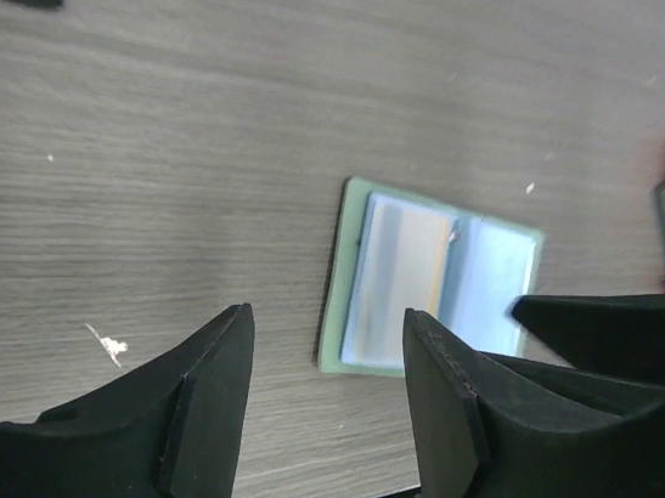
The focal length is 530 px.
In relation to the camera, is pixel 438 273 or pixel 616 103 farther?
pixel 616 103

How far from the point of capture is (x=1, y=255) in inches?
8.09

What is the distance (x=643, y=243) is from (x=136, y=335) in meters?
0.400

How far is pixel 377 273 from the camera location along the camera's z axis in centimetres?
28.8

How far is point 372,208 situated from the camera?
288 millimetres

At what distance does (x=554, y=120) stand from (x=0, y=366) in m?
0.356

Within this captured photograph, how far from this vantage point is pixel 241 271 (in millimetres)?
256

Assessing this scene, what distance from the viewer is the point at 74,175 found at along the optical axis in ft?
0.713

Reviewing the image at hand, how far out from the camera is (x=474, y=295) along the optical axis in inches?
12.79

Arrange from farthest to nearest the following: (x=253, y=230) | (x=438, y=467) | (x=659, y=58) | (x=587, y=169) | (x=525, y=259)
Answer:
1. (x=659, y=58)
2. (x=587, y=169)
3. (x=525, y=259)
4. (x=253, y=230)
5. (x=438, y=467)

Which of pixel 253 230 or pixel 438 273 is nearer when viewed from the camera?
pixel 253 230

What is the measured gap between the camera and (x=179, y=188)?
9.40 inches

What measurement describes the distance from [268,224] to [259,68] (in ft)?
0.248

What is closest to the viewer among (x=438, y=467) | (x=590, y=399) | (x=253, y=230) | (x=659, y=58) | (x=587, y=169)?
(x=438, y=467)

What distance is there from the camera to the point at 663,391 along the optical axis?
166mm

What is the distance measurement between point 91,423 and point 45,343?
0.561 ft

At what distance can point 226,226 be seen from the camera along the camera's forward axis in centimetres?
25.1

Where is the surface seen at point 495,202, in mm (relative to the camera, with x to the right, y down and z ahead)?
(106, -30, 341)

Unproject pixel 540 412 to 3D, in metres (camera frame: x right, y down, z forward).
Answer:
(0.030, 0.023, 0.074)

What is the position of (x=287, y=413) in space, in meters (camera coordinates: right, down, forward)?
(-0.023, 0.086, 0.272)

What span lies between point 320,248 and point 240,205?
0.049m

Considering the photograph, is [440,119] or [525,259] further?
[525,259]

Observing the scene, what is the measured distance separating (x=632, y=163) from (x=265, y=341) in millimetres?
335
